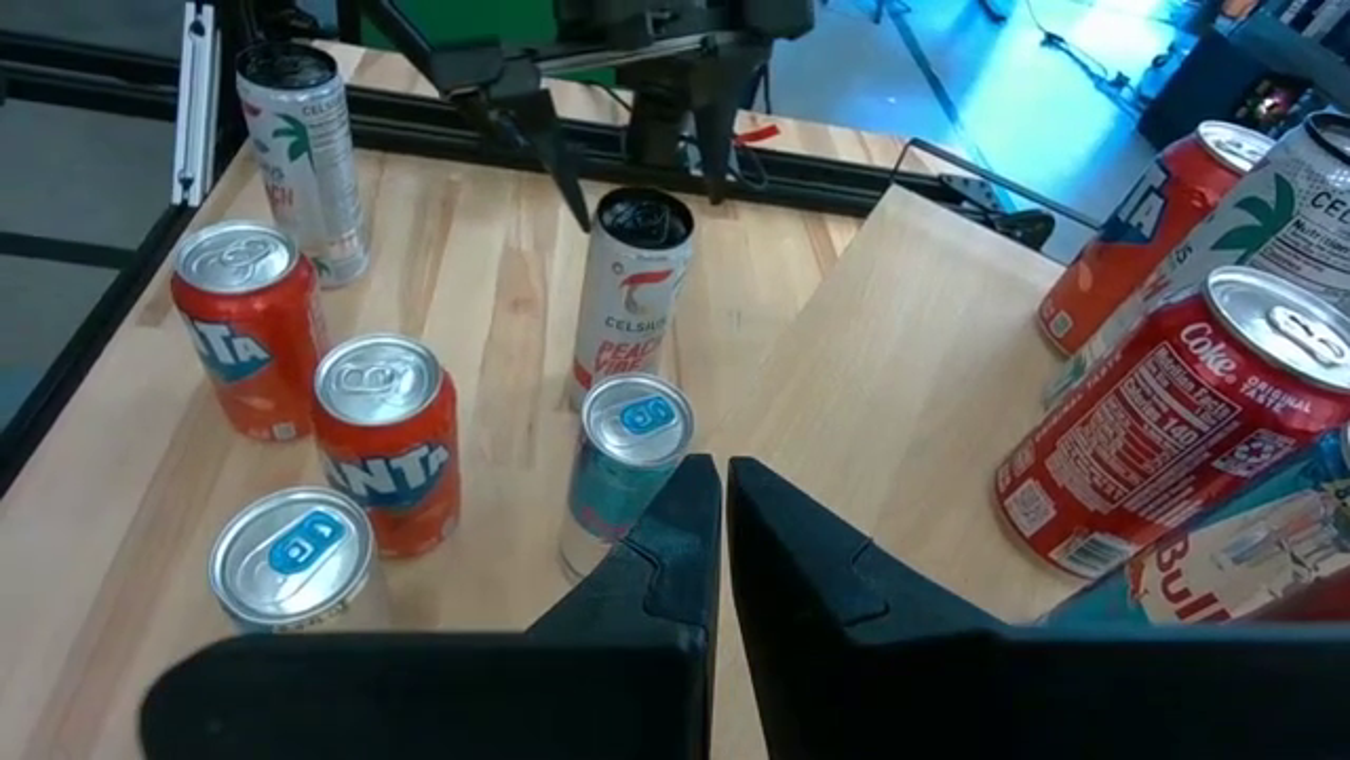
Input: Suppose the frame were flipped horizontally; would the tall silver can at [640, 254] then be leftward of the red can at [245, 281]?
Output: yes
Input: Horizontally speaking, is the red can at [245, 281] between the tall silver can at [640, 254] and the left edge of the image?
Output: yes
